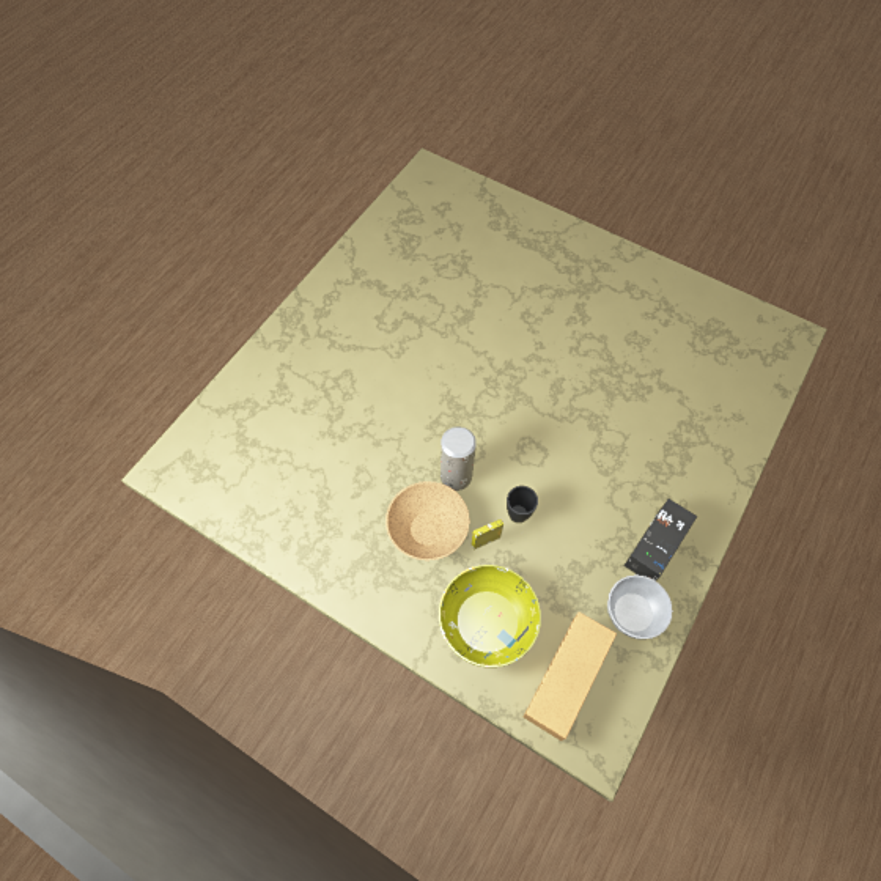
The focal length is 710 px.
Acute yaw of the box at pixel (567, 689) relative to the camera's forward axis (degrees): 30 degrees
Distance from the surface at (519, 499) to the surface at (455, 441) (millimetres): 163 millimetres
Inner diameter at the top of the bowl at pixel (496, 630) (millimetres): 145 millimetres
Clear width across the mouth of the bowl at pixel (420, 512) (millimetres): 125 millimetres
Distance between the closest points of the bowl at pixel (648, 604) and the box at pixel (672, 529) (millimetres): 9 millimetres
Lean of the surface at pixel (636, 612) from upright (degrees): 90 degrees
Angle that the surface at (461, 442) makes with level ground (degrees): 1 degree
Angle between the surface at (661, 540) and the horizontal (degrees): 0 degrees
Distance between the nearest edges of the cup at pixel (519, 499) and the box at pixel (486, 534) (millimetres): 24 millimetres
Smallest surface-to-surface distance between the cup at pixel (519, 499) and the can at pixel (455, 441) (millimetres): 69 millimetres
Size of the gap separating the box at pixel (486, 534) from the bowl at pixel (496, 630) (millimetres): 40 millimetres
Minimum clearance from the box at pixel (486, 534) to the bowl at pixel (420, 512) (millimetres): 9 millimetres
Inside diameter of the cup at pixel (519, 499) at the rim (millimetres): 44 millimetres
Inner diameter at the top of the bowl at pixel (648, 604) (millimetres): 89 millimetres
